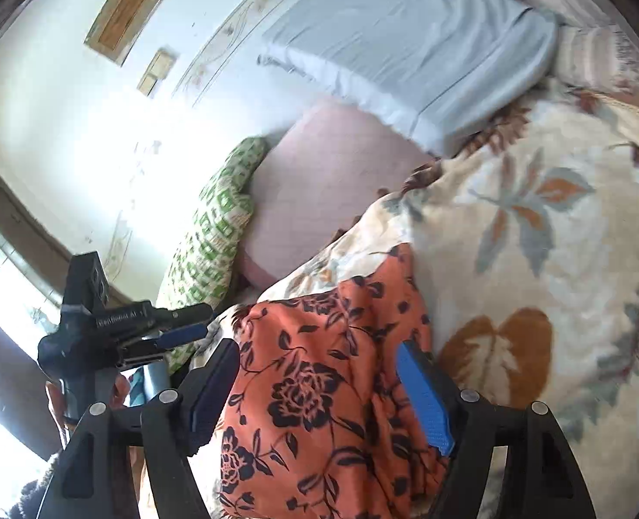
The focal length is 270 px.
Question: Quick one: depth of the blanket at pixel <527, 243>?
[A] 18 centimeters
[B] 28 centimeters
Answer: [A] 18 centimeters

Question: please estimate depth for the spot at <430, 302>
[A] 15 centimeters
[B] 24 centimeters
Answer: [B] 24 centimeters

Question: Give me the range from the camera to the spot at <104, 265>.
[A] 73 centimeters
[B] 108 centimeters
Answer: [B] 108 centimeters

